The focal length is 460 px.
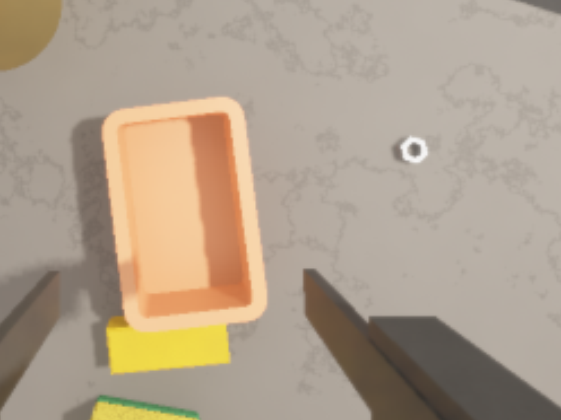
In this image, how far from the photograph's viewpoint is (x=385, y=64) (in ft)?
0.891

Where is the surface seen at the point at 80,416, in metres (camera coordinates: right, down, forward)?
(-0.116, 0.117, 0.266)

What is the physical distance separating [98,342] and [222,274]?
81 millimetres

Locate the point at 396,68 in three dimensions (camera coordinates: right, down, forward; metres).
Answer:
(0.063, -0.082, 0.273)

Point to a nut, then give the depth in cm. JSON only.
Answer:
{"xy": [419, 150], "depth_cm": 27.9}

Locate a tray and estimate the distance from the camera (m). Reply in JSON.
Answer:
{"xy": [184, 215], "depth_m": 0.257}

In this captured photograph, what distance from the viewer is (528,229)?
11.95 inches

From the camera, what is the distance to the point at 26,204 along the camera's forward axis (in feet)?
0.785

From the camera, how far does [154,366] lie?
0.251m

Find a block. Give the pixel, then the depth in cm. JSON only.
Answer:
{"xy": [164, 346], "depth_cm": 25.0}

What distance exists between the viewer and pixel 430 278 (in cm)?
29.6

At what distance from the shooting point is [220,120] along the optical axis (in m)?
0.253

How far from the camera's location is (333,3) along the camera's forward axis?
0.259 meters

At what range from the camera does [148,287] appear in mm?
259
